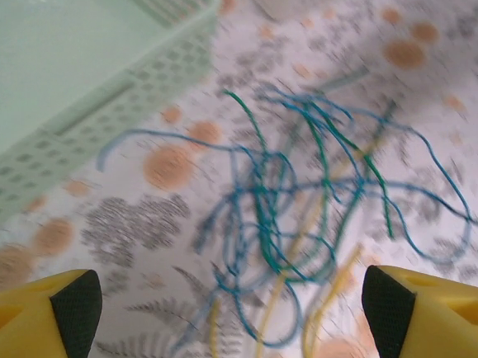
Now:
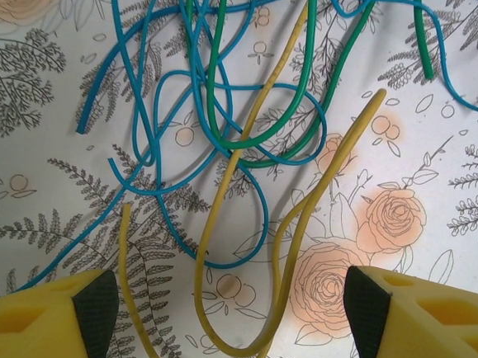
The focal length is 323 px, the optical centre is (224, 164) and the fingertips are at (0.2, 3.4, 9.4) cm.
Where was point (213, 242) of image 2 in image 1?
[267, 329]
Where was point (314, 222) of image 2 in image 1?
[330, 323]
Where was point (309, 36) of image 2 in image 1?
[326, 209]
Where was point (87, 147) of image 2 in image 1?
[197, 262]
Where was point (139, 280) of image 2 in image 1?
[221, 350]
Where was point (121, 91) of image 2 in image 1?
[219, 231]
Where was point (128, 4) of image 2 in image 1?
[226, 185]
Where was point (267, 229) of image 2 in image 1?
[299, 324]
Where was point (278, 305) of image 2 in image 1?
out of view
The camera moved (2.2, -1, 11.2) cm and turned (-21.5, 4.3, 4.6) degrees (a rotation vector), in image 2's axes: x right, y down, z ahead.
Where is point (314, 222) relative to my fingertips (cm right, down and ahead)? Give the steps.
Match in image 1: (330, 323)
Lens distortion: small, but there's too little parallax to triangulate reliably
Depth ≈ 13.9 cm
Right of the camera = (x − centre x) × depth / focal length = (314 − 224) × 13.9 / 323 = 3.9 cm
Down from the camera = (y − centre y) × depth / focal length = (222 − 164) × 13.9 / 323 = 2.5 cm
From the fingertips = (right, down, depth) − fingertips = (3.9, 2.5, 13.9) − (0.2, 3.4, 9.4) = (3.7, -0.9, 4.5) cm
Between the fingers? no
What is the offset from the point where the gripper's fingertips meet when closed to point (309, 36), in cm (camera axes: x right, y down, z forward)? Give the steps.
Match in image 1: (326, 209)
Lens distortion: small
Without the rotation = (326, 209) rotated by (21.5, -4.3, -4.6) degrees = (300, 79)
Shift in y = 79 − 36 = 43 px
Pixels from centre = 79 − 164 = -85 px
Depth = (focal length × move down − pixels from centre × move ahead) / shift = (323 × (-1) − (-85) × 11.2) / 43 = (-323 − (-952)) / 43 = 629 / 43 = 14.6 cm
Right of the camera = (x − centre x) × depth / focal length = (309 − 224) × 14.6 / 323 = 3.8 cm
Down from the camera = (y − centre y) × depth / focal length = (36 − 164) × 14.6 / 323 = -5.8 cm
From the fingertips = (right, down, depth) − fingertips = (3.8, -5.8, 14.6) − (0.2, 3.4, 9.4) = (3.6, -9.2, 5.2) cm
Between the fingers? no
